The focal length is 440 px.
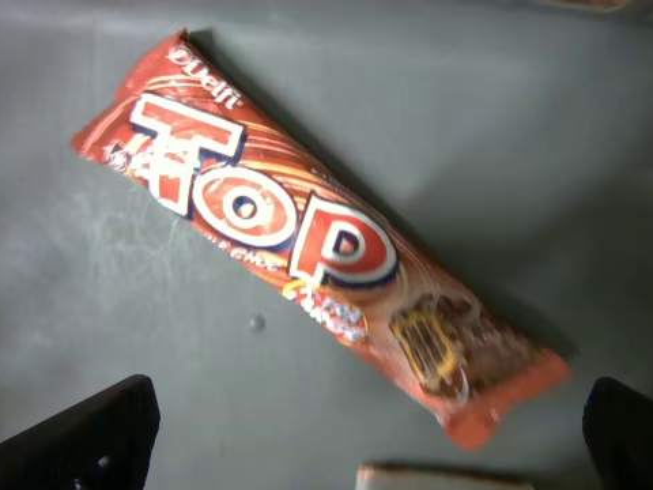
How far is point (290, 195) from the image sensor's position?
0.454ft

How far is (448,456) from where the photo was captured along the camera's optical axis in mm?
175

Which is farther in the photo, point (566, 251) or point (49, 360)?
point (49, 360)

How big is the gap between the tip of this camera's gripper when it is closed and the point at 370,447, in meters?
0.095

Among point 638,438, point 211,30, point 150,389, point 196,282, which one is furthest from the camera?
point 196,282

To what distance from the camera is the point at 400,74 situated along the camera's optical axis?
5.77 inches

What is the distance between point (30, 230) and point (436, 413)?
6.34 inches

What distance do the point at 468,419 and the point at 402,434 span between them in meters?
0.028

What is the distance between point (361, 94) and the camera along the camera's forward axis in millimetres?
149

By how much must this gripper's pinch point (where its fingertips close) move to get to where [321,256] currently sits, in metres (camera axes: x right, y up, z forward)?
(-0.009, 0.030, 0.048)

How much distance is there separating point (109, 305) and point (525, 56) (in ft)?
0.567

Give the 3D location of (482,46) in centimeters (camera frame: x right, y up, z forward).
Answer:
(5.2, 6.6, 14.3)

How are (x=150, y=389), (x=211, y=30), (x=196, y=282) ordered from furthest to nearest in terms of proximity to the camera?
1. (x=196, y=282)
2. (x=211, y=30)
3. (x=150, y=389)

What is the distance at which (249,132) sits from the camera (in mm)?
136

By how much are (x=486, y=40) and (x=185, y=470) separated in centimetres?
19.8

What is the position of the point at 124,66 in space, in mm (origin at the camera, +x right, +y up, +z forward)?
(-66, 59, 152)

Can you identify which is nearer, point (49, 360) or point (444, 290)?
point (444, 290)

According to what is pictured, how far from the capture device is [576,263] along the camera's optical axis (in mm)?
155

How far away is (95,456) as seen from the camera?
0.080 meters

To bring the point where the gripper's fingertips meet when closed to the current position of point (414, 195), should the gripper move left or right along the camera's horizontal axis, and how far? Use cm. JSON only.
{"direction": "right", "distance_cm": 2.3}

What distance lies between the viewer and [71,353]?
0.579ft

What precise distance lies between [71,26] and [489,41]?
0.449ft

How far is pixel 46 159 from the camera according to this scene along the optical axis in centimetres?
16.1

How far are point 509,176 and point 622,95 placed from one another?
0.047 m

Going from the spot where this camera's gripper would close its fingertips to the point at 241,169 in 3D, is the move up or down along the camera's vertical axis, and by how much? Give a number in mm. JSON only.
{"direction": "up", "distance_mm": 57}

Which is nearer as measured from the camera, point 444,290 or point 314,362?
point 444,290

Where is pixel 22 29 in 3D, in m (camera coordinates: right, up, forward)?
(-0.098, 0.070, 0.152)
